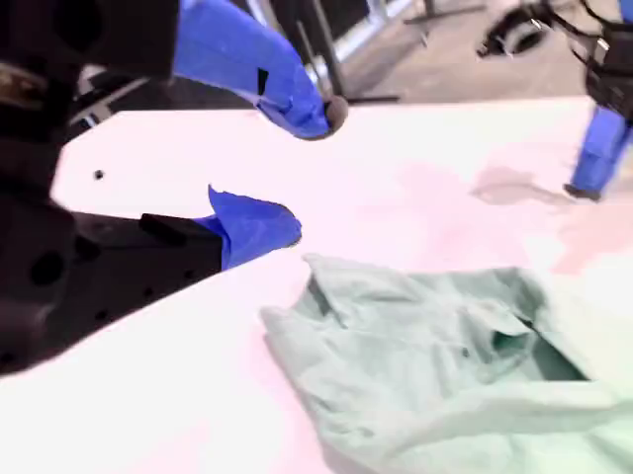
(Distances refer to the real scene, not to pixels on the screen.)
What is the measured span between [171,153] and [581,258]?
457 mm

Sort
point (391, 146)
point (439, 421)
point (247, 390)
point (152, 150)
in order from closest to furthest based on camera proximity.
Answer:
point (439, 421) → point (247, 390) → point (391, 146) → point (152, 150)

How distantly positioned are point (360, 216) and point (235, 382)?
0.147m

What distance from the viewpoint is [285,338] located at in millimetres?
212

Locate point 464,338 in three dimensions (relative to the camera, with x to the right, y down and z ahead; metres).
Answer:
(0.057, 0.055, 0.195)

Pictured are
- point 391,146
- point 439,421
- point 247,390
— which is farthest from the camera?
point 391,146

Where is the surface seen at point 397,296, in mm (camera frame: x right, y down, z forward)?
(30, 39, 218)

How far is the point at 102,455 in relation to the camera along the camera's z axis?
23.9 centimetres

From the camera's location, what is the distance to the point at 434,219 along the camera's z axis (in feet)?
0.928

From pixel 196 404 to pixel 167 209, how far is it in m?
0.236

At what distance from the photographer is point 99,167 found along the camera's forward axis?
0.568 m

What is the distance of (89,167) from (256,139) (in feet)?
0.883

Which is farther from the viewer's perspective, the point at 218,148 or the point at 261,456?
the point at 218,148

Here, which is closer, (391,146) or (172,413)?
(172,413)

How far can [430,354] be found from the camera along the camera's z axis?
7.64 inches

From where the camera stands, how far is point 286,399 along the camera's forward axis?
0.227 meters

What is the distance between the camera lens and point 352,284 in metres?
0.227

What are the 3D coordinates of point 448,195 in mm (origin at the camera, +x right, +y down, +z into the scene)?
(77, -26, 296)

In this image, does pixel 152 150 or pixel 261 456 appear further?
pixel 152 150

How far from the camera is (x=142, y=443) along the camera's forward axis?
0.774ft

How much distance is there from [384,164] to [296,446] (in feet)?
0.763

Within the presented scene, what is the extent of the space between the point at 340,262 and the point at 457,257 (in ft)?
0.228

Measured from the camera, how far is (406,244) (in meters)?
0.274
